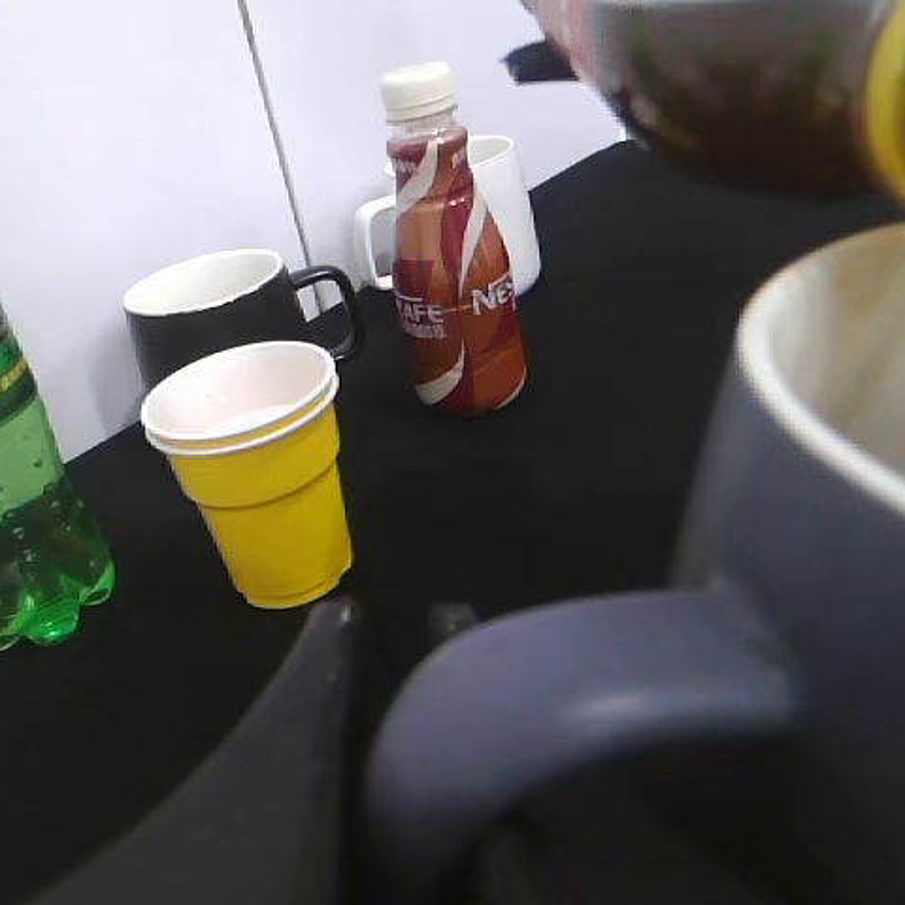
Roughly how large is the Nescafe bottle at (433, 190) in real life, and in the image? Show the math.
Actual span ≈ 15.8 cm
Edges: (409, 67), (479, 414)
Span in the image = √((479 - 409)² + (414 - 67)²) = 354 px
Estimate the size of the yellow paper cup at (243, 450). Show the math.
Actual span ≈ 9.8 cm
Edges: (235, 349), (257, 606)
Span in the image = √((257 - 235)² + (606 - 349)²) = 258 px
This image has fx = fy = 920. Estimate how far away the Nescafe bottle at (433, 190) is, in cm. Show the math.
Distance from the camera = focal length · actual span / span in the image = 920 · 15.8 / 354 = 41.1 cm
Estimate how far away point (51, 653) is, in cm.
34.7
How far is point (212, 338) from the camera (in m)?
0.42
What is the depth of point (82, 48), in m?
0.47
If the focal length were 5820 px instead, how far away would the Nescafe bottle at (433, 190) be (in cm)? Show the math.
Distance from the camera = focal length · actual span / span in the image = 5820 · 15.8 / 354 = 259.8 cm
